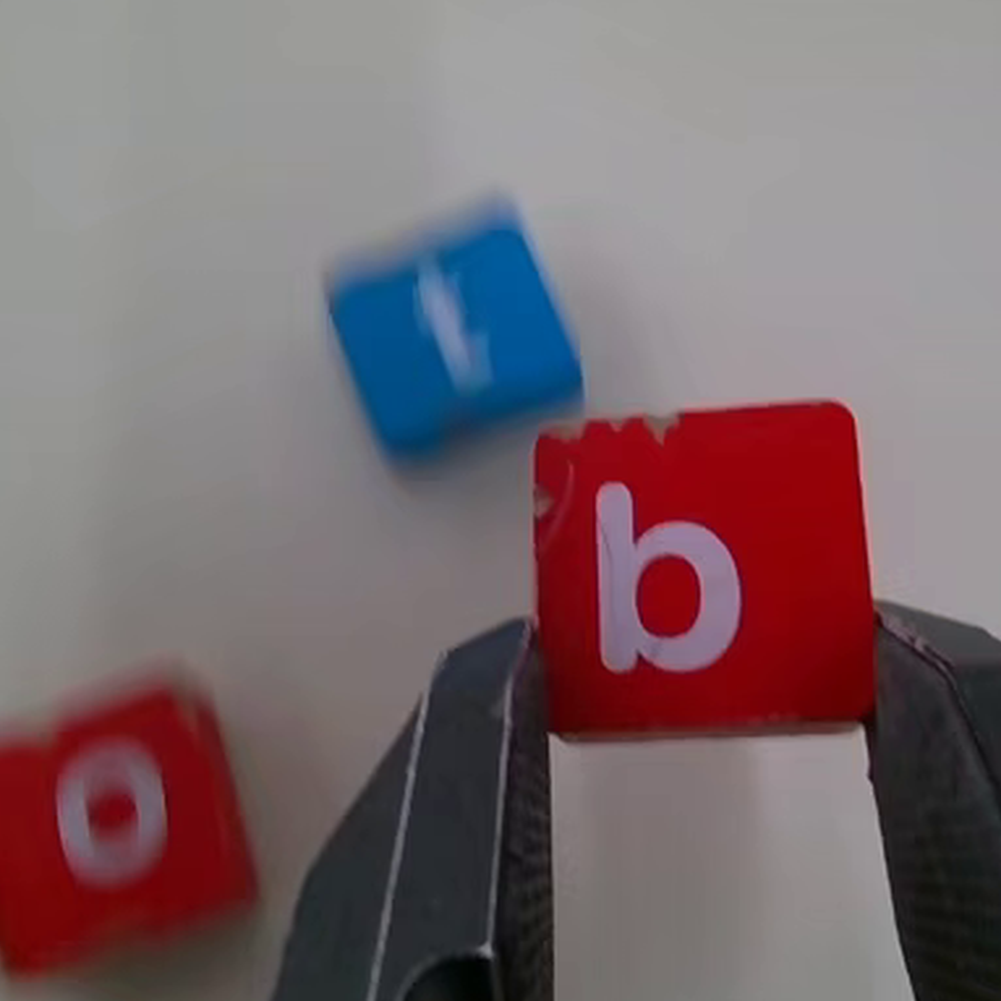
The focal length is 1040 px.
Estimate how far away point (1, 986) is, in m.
0.123
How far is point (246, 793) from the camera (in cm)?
12.8
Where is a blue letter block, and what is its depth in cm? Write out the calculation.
Pixel: (450, 330)
Edge pixels: (354, 374), (550, 294)
Apparent size = sqrt((550 - 354)^2 + (374 - 294)^2) = 212 px
Actual size: about 2.9 cm
Distance from the camera = focal length * actual size / apparent size = 1040 * 2.9 / 212 = 14.2 cm
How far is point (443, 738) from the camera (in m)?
0.076
